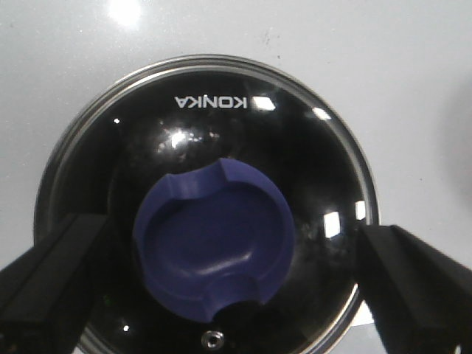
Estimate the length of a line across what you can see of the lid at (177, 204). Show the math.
True span ~ 17.1 cm
Endpoints: (37, 204), (376, 204)
Apparent span = 376 - 37 = 339 px
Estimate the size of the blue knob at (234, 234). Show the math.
True span ~ 5.9 cm
Endpoints: (140, 261), (292, 218)
Apparent span = sqrt((292 - 140)**2 + (261 - 218)**2) = 158 px
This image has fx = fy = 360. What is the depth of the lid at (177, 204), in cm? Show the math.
Depth = focal length * true span / apparent span = 360 * 17.1 / 339 = 18.2 cm
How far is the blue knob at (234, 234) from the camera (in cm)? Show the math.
Depth = focal length * true span / apparent span = 360 * 5.9 / 158 = 13.4 cm
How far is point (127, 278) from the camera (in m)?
0.171
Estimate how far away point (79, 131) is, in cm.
18.2
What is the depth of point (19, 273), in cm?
8.0
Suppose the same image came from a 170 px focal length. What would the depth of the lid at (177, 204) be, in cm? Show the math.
Depth = focal length * true span / apparent span = 170 * 17.1 / 339 = 8.6 cm
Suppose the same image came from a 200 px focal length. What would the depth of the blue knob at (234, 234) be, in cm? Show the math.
Depth = focal length * true span / apparent span = 200 * 5.9 / 158 = 7.5 cm
